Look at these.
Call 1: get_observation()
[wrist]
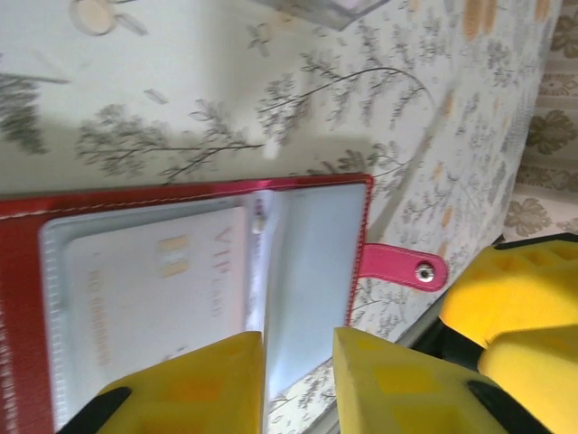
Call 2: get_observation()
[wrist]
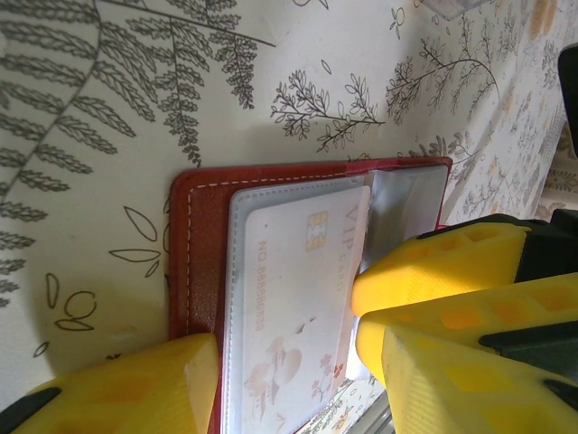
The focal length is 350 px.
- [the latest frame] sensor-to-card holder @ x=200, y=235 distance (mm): 82
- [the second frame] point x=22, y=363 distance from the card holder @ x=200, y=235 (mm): 40
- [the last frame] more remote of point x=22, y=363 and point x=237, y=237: point x=237, y=237
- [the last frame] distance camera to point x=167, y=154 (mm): 73
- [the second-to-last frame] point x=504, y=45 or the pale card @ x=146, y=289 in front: pale card @ x=146, y=289
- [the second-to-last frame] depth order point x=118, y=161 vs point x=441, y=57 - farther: point x=441, y=57
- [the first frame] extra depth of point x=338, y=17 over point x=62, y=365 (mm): 54
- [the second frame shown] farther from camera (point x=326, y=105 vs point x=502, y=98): point x=502, y=98
